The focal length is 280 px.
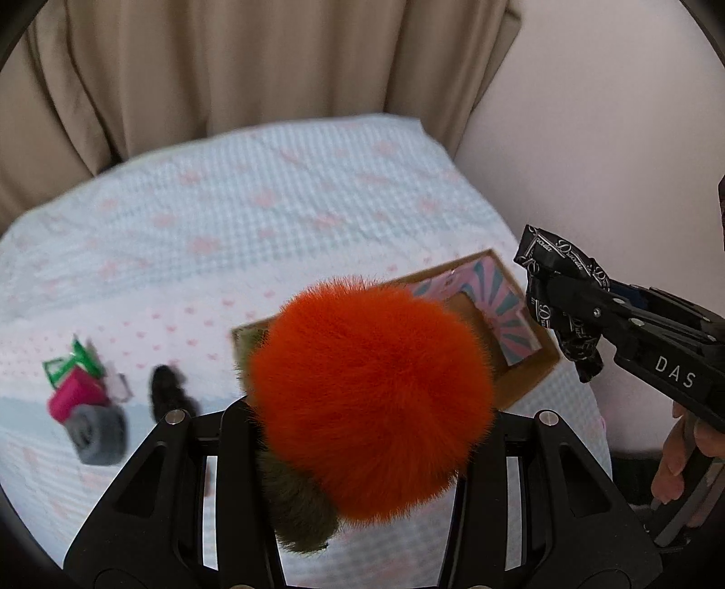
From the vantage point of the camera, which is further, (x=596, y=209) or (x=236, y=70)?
(x=236, y=70)

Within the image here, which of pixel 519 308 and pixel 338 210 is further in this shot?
pixel 338 210

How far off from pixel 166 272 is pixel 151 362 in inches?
5.31

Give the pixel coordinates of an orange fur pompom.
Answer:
(372, 399)

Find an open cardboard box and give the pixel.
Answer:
[526, 372]

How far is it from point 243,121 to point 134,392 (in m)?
0.64

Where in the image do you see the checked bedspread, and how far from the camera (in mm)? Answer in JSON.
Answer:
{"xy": [272, 218], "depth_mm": 410}

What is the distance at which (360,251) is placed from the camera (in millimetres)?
407

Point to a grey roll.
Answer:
(98, 433)

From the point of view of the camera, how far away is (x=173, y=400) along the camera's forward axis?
0.25 metres

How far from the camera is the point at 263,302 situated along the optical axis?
1.137 feet

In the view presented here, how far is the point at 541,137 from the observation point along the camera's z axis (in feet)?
1.51

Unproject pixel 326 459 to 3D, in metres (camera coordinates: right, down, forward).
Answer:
(-0.009, 0.043, 0.057)

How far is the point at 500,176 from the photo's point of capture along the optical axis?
62.1 centimetres

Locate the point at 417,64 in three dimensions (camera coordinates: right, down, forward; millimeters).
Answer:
(143, -566, 564)

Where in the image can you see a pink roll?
(75, 397)

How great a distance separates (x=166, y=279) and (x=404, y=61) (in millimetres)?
727

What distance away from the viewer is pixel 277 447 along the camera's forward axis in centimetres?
6.0

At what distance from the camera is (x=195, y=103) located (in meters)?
0.51

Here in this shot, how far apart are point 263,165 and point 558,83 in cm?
61.7

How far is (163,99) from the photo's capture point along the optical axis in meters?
0.42

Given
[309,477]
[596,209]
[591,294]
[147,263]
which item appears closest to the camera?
[309,477]
